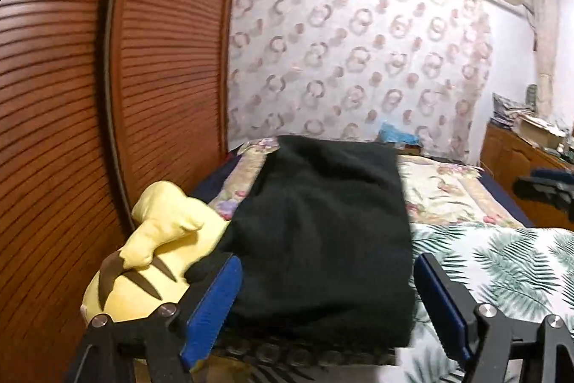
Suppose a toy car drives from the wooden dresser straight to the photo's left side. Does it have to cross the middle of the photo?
yes
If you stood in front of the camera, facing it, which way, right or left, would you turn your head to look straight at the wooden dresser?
left
